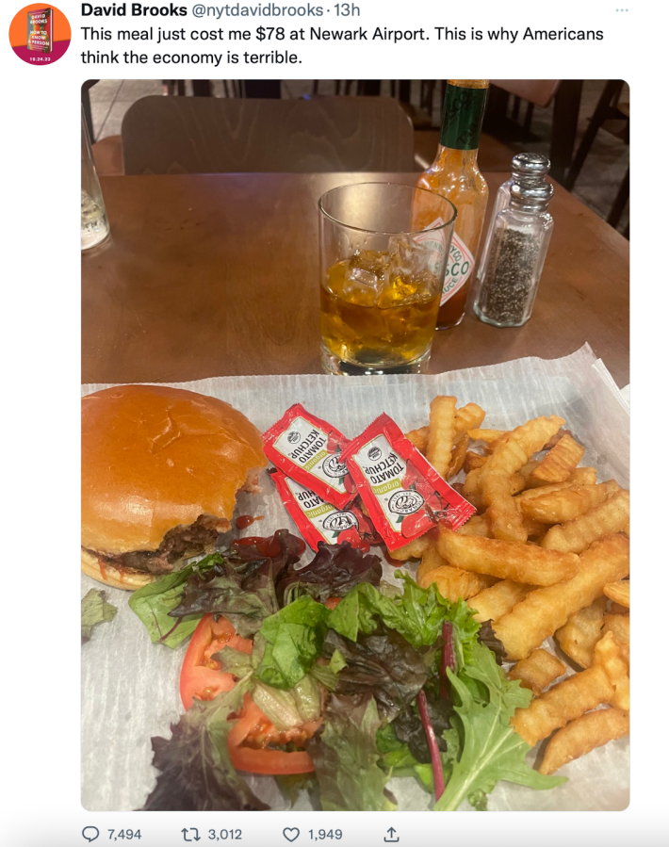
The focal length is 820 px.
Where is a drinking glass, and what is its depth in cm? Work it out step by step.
Position in the image: (381, 277)
Endpoints: (371, 373), (390, 183)
Apparent size = √((390 − 371)² + (373 − 183)²) = 191 px
Physical size ≈ 10.5 cm
Depth = focal length × physical size ÷ apparent size = 820 × 10.5 ÷ 191 = 45.1 cm
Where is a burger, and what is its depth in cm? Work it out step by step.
Position in the image: (158, 480)
Endpoints: (102, 581), (205, 397)
Apparent size = √((205 − 102)² + (581 − 397)²) = 211 px
Physical size ≈ 9.7 cm
Depth = focal length × physical size ÷ apparent size = 820 × 9.7 ÷ 211 = 37.7 cm
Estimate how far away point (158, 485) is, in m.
0.369
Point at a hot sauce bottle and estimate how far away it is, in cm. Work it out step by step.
Position in the image: (459, 188)
Endpoints: (453, 326), (463, 79)
Apparent size = √((463 − 453)² + (326 − 79)²) = 247 px
Physical size ≈ 14.2 cm
Depth = focal length × physical size ÷ apparent size = 820 × 14.2 ÷ 247 = 47.1 cm
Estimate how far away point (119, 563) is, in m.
0.373
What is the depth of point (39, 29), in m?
0.308
